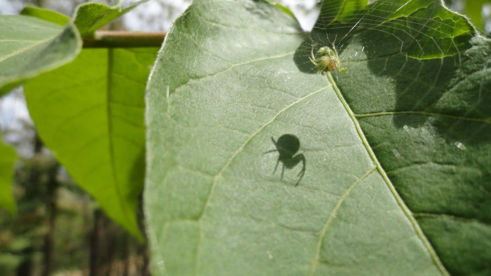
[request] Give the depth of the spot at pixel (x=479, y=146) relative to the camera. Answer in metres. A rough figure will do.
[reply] 0.07
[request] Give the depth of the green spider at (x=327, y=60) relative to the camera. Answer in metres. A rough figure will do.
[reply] 0.09
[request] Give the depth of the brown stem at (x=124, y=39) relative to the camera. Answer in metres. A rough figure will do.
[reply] 0.10
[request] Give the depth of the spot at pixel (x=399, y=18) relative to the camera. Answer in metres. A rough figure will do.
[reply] 0.09
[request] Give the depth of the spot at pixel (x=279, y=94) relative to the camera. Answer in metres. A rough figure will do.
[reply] 0.08
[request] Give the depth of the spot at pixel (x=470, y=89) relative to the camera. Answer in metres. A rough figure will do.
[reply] 0.07
